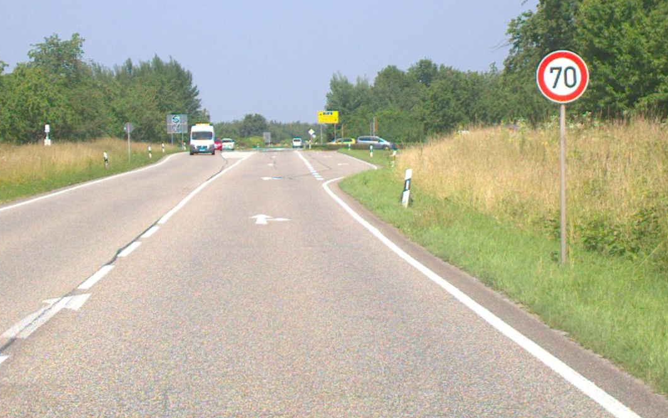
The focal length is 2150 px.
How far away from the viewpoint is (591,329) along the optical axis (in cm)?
1728

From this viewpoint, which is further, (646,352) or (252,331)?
(252,331)

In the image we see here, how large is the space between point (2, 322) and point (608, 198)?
14.2 m

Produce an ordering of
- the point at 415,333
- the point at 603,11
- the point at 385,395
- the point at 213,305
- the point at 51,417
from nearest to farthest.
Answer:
1. the point at 51,417
2. the point at 385,395
3. the point at 415,333
4. the point at 213,305
5. the point at 603,11

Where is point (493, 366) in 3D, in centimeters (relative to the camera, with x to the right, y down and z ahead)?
(111, 108, 1498)

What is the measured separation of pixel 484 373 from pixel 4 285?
1001 centimetres

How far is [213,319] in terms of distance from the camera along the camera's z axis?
744 inches

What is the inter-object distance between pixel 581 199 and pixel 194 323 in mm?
16971

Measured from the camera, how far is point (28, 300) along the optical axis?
70.0ft

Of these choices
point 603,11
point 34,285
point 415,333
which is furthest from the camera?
point 603,11

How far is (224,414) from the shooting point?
12.4m

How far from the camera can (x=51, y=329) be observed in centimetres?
1802

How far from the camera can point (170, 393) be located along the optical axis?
44.2 feet

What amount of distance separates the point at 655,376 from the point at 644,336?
1470 mm

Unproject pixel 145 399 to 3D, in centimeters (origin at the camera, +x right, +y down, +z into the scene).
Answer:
(-115, 115, 1314)

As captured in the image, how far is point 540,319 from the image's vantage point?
18.8 metres

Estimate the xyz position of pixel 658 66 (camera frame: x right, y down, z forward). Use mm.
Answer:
(11280, -4929, 75032)

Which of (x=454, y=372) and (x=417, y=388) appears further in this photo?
(x=454, y=372)

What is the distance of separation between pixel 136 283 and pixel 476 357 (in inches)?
342

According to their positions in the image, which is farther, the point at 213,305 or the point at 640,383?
the point at 213,305

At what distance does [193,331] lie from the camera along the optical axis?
17930mm

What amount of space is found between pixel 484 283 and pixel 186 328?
6.33 m

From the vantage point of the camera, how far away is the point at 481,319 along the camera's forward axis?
19.1 m
